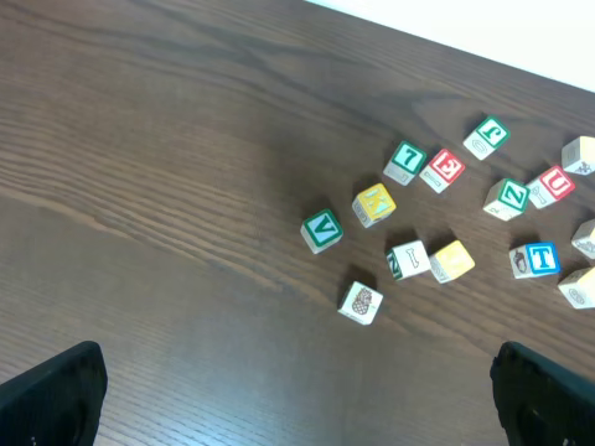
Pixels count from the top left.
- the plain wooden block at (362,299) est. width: 0.031 m.
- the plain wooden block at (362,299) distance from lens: 0.373 m.
